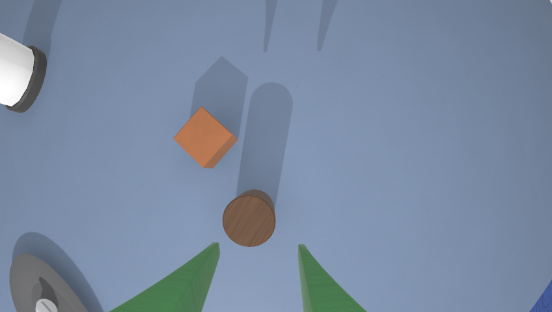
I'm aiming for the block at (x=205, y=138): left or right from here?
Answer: left
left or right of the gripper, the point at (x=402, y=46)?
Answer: right
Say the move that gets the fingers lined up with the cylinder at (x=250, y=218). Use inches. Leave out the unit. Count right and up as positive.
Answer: (-0.3, +0.1)
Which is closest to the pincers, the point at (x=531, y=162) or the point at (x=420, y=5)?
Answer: point at (x=420, y=5)
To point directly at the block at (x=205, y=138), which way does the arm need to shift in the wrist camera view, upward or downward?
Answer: up
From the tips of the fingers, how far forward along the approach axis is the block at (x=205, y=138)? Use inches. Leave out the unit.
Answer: 2.5
